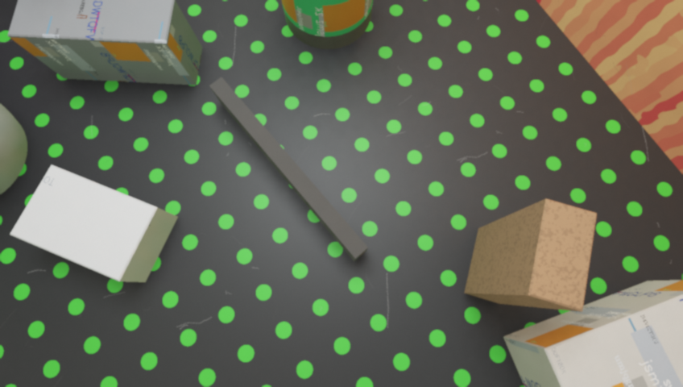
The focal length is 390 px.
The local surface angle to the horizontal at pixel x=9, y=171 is 75 degrees.
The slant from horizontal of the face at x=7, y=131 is 80 degrees.
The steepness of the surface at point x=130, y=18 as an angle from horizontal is 0 degrees.
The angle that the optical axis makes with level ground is 76 degrees.
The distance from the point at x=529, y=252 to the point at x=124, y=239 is 21.4 centimeters.
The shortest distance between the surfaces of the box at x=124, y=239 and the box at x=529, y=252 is 19.2 centimeters.
